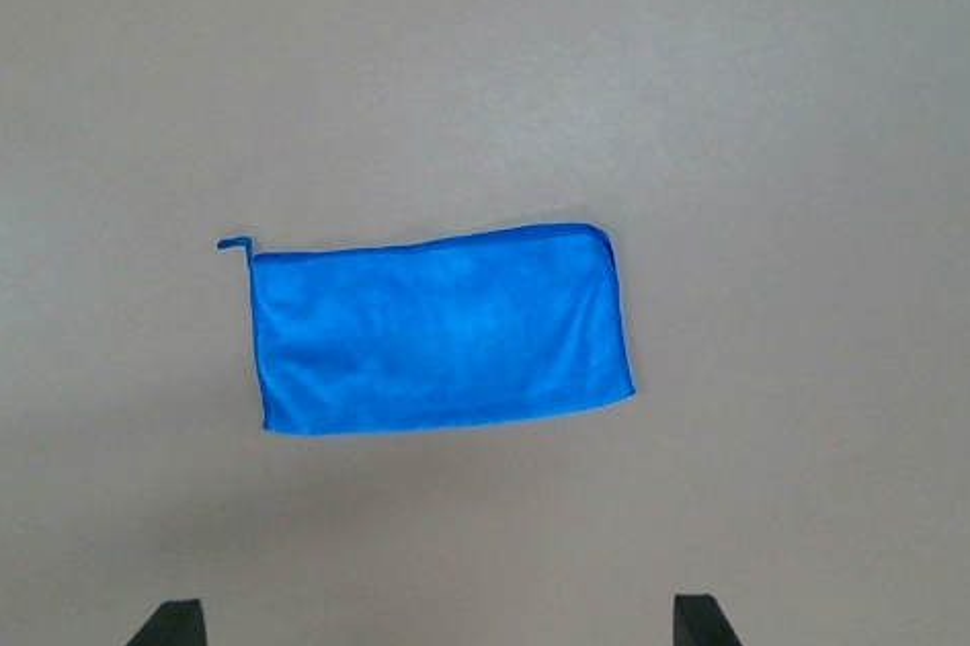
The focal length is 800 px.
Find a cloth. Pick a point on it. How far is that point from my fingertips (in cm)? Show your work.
Where the fingertips would meet: at (440, 612), depth ≈ 16.4 cm
Cloth: at (472, 329), depth ≈ 63.3 cm
Ahead = object depth − fingertip depth = 63.3 − 16.4 = 46.9 cm
Right of the fingertips ≈ -0.5 cm
Down from the fingertips ≈ -5.5 cm
Total distance = √(ahead² + right² + down²) = √(46.9² + (-0.5)² + (-5.5)²) = 47.2 cm
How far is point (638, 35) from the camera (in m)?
0.61
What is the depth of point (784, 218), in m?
0.62
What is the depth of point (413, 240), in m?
0.63
